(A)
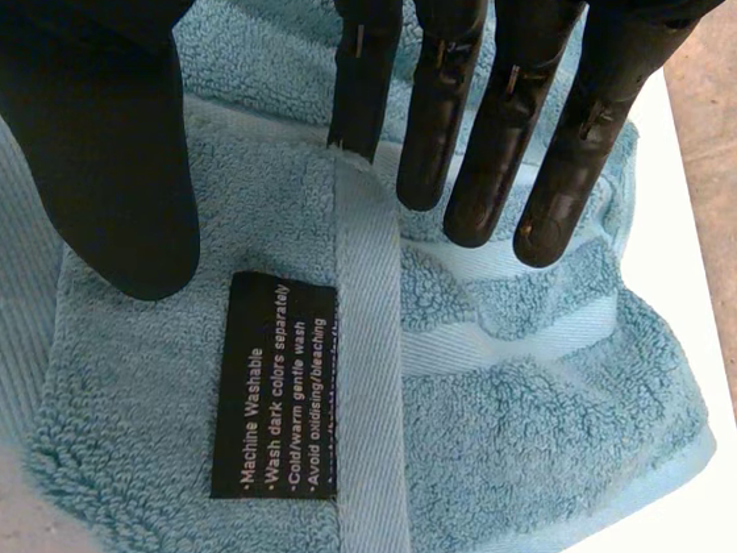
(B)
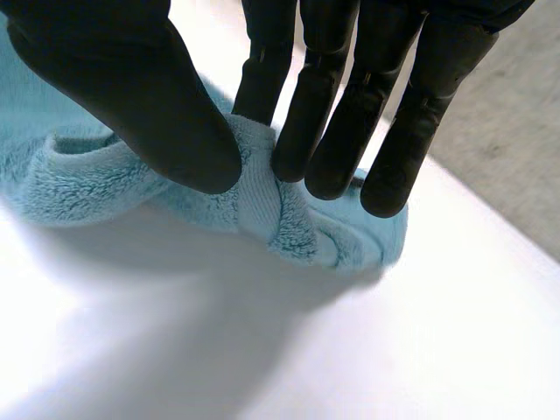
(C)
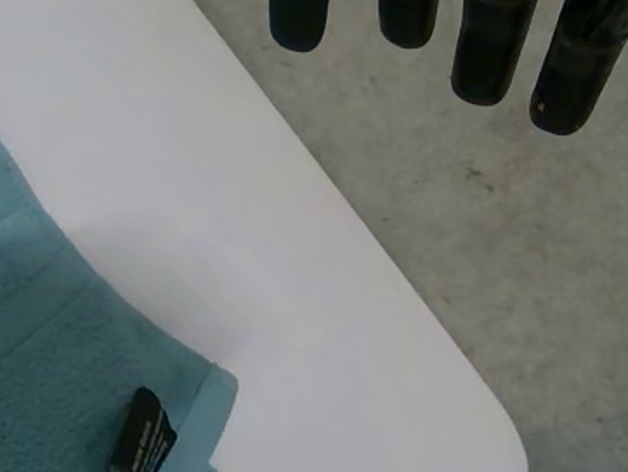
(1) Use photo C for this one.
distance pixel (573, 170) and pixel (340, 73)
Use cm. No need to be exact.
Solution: 21
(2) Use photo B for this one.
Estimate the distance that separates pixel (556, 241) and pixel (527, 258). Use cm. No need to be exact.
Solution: 7
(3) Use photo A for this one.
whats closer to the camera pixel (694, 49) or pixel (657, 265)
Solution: pixel (657, 265)
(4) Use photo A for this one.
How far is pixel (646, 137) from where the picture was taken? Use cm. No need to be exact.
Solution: 50
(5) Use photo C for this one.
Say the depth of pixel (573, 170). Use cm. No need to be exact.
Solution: 59
